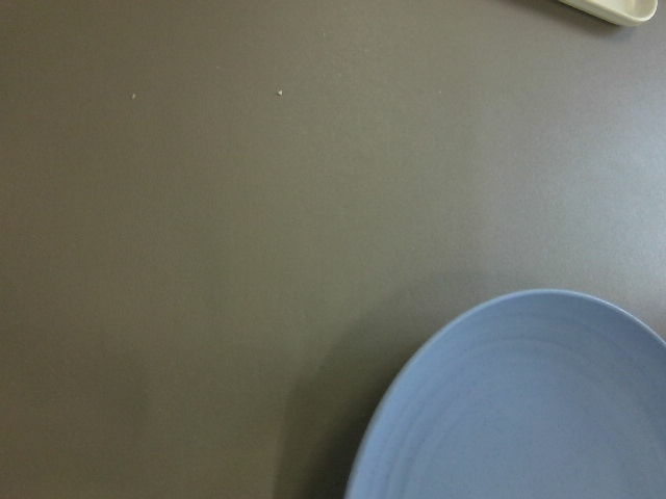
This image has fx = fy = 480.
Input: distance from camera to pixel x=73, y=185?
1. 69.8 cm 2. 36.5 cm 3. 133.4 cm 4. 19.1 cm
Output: 4
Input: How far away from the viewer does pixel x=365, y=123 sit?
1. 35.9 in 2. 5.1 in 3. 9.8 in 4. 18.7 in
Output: 3
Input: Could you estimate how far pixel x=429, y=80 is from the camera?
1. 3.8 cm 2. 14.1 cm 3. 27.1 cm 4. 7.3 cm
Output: 3
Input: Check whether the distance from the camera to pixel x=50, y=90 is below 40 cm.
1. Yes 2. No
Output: 1
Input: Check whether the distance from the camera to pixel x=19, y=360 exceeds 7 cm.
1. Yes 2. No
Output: 1
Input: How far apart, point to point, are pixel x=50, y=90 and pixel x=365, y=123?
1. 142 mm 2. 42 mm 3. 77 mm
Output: 1
